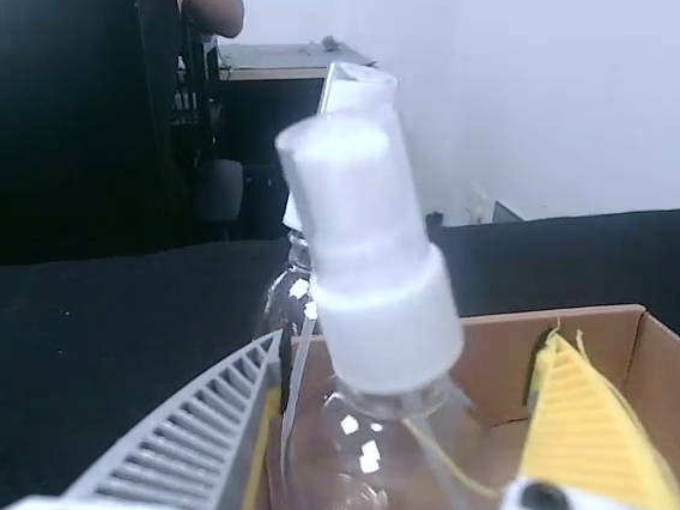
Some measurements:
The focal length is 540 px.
Looking through the camera, the surface at (40, 159) is about 50.1 cm away.
The surface at (16, 448) lies at a distance from the surface at (188, 369) of about 8.0 cm.
The distance between the lens and the surface at (62, 111) is 48.5 cm.
From the camera, the surface at (469, 194) is more distant than the surface at (16, 448) by 122.3 cm.
In this image, the surface at (669, 101) is behind the surface at (110, 242) by roughly 26.9 cm.
The surface at (188, 369) has a depth from the camera of 28.3 cm.
